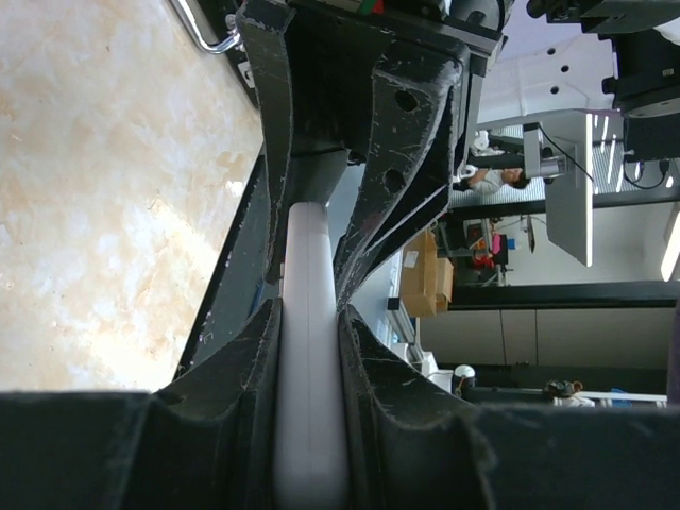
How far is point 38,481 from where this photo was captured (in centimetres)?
2.9

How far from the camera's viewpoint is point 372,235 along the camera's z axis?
7.28 inches

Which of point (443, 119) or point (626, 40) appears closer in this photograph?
point (443, 119)

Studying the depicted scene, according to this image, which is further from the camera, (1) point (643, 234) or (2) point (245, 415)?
(1) point (643, 234)

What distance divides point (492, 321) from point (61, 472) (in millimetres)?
4805

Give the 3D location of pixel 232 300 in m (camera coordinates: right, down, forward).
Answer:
(-0.104, 0.043, 0.435)

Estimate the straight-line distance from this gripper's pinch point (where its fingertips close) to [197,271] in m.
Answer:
0.27

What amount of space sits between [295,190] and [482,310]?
4.61 metres

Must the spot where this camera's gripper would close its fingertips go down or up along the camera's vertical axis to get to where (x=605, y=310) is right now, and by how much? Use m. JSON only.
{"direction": "down", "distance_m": 0.477}

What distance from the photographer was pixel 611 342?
167.93 inches

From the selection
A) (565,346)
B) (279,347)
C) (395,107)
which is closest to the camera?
(279,347)

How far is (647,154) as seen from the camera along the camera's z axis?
0.96m

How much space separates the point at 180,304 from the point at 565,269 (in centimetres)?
505.3

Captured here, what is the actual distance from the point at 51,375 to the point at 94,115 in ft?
0.55

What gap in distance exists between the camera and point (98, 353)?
287mm

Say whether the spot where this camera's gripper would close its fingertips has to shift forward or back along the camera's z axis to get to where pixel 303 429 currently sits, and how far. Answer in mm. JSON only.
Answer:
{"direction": "back", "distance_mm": 56}

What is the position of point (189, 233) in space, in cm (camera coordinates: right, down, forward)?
(-12.8, -1.8, 38.3)

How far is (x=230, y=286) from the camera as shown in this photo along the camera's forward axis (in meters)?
0.43

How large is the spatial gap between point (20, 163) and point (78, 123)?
5.1 cm

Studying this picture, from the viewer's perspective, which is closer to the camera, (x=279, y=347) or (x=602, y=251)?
(x=279, y=347)

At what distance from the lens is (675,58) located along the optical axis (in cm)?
39.6

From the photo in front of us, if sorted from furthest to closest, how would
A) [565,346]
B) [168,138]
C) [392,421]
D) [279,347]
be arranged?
[565,346], [168,138], [279,347], [392,421]

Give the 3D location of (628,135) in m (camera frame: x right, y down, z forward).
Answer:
(0.583, -0.243, 0.967)

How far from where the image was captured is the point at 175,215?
1.201 ft

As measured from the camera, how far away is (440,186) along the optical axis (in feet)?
0.64

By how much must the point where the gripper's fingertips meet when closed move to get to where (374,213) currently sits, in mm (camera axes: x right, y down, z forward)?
(23, -35, 26)

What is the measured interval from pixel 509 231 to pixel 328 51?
17.395 feet
